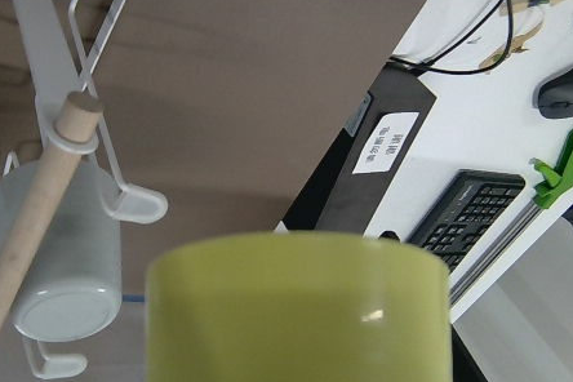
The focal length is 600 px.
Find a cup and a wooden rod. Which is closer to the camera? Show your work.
Cup: at (301, 346), depth ~ 11.3 cm
Wooden rod: at (79, 114), depth ~ 20.9 cm
Compare the depths: 11.3 < 20.9
Closer to the camera: cup
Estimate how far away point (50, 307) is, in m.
0.299
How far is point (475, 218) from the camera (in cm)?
90.6
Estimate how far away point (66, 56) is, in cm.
25.6
